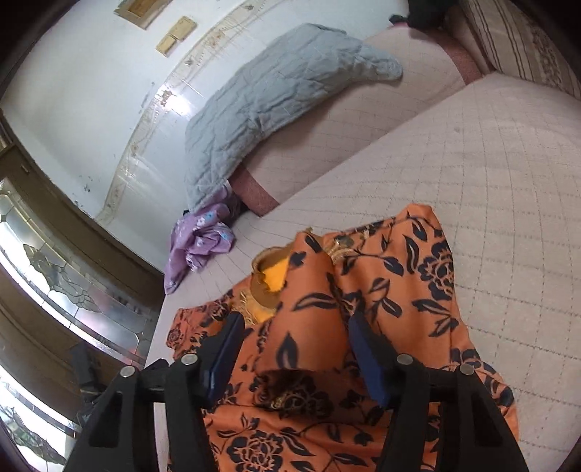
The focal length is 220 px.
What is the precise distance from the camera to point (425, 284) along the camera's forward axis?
172mm

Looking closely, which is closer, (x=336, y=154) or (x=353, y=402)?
(x=353, y=402)

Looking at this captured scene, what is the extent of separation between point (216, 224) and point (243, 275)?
204 mm

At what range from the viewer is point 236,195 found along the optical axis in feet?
2.004

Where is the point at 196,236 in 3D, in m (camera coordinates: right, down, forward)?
(-0.265, -0.052, 0.566)

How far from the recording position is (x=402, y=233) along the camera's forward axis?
210 millimetres

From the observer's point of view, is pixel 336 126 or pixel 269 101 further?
pixel 336 126

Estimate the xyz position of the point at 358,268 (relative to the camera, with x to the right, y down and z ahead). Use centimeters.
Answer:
(6.8, 1.3, 23.2)

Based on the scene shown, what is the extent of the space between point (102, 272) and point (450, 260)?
52.46 inches

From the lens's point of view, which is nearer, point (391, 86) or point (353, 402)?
point (353, 402)

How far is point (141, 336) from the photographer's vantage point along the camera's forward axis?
897 mm

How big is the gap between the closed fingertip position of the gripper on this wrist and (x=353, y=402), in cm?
10.6

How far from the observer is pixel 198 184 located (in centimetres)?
51.6

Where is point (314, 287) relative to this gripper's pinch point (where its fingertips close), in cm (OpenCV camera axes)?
(1.4, -1.2, 4.3)

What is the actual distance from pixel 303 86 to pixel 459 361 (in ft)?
1.596

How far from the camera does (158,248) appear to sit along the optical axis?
1.147 m

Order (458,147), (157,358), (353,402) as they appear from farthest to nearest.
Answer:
(157,358) > (458,147) > (353,402)

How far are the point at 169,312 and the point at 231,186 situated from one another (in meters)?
0.459

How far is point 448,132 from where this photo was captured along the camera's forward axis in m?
0.268

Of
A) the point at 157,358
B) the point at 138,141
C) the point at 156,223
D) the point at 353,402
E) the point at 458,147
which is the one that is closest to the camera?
the point at 353,402

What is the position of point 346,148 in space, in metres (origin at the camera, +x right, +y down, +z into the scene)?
(0.120, -0.246, 0.463)

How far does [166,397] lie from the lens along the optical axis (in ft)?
0.169

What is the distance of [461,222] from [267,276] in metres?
0.282

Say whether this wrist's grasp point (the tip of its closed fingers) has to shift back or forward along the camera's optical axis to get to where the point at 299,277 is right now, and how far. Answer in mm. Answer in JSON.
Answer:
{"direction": "forward", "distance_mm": 54}

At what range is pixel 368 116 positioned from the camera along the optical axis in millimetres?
407

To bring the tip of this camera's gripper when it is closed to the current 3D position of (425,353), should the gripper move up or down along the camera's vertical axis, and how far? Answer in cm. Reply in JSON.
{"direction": "down", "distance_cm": 3.7}

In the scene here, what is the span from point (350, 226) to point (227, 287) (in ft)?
0.945
